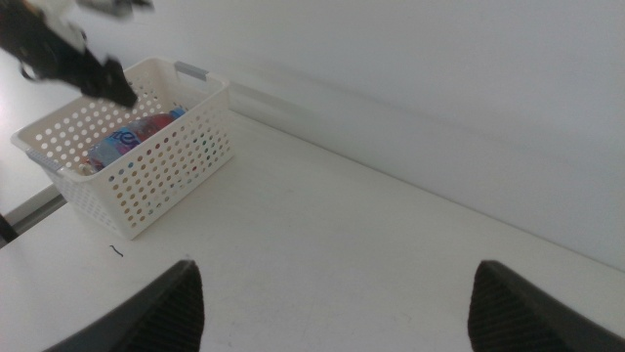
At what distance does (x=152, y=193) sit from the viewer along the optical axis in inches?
25.49

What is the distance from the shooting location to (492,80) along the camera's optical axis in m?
0.517

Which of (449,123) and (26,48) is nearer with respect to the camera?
(26,48)

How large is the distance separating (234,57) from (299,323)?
1.550 ft

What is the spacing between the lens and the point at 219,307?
0.573 metres

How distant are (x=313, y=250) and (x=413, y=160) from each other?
20.5 cm

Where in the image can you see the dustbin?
[137,147]

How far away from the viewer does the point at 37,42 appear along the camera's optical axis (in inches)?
17.67

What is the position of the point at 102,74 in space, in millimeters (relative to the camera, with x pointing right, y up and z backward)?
(-232, 111, -490)

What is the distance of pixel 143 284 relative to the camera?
0.605m

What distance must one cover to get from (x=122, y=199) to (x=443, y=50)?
0.458 meters

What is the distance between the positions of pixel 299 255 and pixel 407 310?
0.164 meters

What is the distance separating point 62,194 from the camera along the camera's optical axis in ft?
2.246

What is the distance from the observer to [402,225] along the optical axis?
0.657 meters

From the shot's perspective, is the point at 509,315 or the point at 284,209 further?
the point at 284,209

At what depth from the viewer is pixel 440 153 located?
2.072ft

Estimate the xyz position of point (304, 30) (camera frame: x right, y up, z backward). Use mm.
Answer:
(-12, 211, -646)

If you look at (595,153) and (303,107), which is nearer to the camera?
(595,153)
